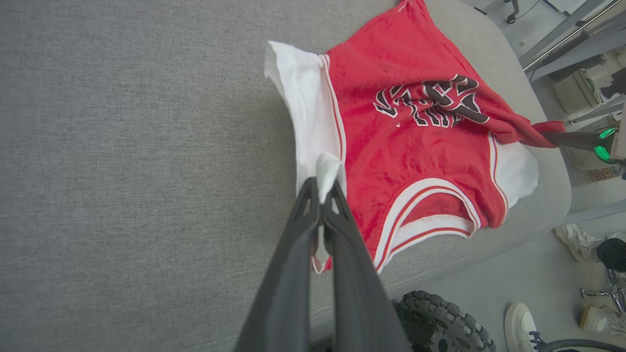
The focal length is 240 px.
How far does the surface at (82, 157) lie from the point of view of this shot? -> 14.2 cm
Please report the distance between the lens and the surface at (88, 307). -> 13.1 cm
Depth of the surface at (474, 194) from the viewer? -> 28.9 cm
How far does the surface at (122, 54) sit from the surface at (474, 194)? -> 37.4 cm
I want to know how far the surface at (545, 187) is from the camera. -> 42.4 cm
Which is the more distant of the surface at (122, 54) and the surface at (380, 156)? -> The surface at (380, 156)
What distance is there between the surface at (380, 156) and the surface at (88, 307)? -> 24.2 cm
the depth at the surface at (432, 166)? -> 26.5 cm
